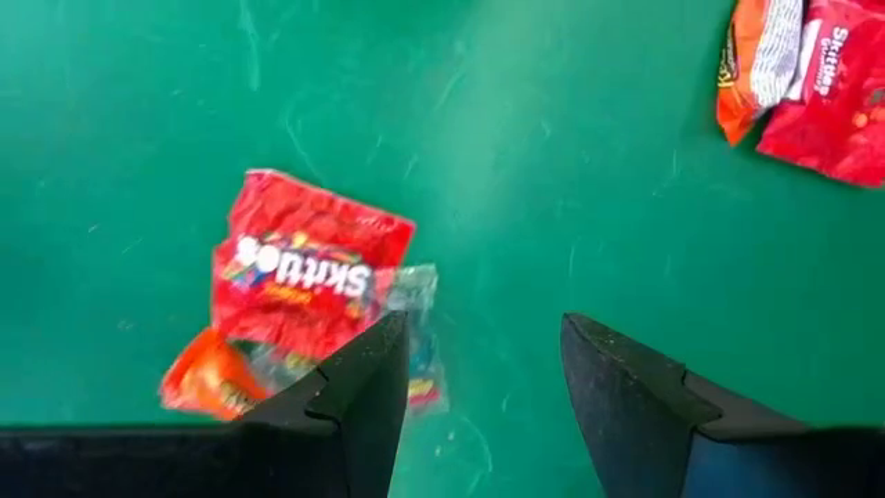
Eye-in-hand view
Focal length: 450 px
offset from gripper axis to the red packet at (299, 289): 3.0in to the left, 1.1in down
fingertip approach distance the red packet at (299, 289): 3.3in
